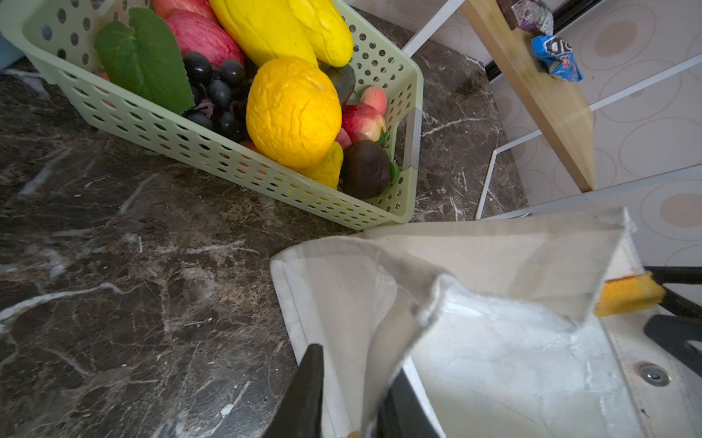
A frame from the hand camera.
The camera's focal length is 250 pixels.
1. So how far away from us is the spot at pixel x=461, y=72 in this picture?
around 0.559m
2. Let me know the depth of the spot at pixel x=306, y=321.
around 0.228m
3. The spot at pixel x=605, y=125 or the spot at pixel x=87, y=319, which one's closer?
the spot at pixel x=87, y=319
4. What's the depth of the spot at pixel x=381, y=169 in this frame?
around 0.255m
5. depth of the spot at pixel x=109, y=338
around 0.179m
6. How far off is the spot at pixel x=299, y=379 from whoever took this picture?
around 0.073m
